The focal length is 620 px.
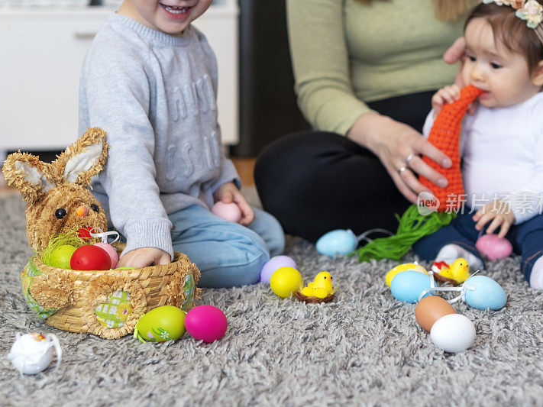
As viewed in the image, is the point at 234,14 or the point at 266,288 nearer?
the point at 266,288

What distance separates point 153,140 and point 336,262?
419mm

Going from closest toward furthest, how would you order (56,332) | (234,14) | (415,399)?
(415,399), (56,332), (234,14)

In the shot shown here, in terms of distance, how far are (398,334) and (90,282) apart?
41 cm

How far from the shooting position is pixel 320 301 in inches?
37.7

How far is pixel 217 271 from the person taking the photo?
3.46ft

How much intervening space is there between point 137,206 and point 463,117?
0.71 metres

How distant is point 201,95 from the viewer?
1153 mm

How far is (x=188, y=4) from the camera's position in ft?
3.39

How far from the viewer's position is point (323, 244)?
1242 mm

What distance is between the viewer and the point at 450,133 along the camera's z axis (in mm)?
1214

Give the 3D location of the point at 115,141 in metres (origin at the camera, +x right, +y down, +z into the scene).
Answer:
(-0.24, -0.10, 0.97)

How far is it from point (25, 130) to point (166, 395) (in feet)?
6.47

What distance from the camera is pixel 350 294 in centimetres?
100

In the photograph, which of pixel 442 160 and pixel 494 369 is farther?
pixel 442 160

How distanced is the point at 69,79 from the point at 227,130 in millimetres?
641

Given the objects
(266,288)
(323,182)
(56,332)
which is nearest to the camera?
(56,332)

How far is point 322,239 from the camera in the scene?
1255mm

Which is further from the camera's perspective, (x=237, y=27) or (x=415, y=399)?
(x=237, y=27)

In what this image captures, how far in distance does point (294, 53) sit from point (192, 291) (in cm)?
79

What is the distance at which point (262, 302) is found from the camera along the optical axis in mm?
965

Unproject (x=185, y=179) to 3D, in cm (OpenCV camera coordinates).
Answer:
(-15, -4, 113)

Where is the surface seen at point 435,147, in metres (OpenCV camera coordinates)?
(0.32, -0.11, 1.20)
